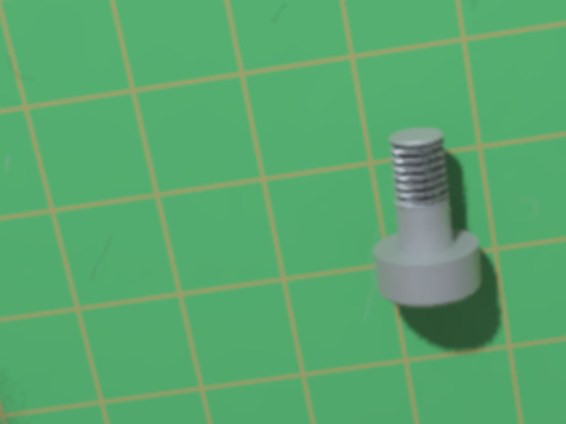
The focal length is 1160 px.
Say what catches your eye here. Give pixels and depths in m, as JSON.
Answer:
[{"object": "bolt", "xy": [425, 232], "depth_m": 0.244}]

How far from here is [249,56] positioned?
9.97 inches

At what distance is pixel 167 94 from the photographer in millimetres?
258

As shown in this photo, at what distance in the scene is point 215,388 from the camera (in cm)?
28.1

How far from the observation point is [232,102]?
0.843 ft

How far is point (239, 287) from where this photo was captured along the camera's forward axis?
0.272 meters

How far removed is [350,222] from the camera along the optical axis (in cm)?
26.3

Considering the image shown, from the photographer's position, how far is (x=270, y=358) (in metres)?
0.277
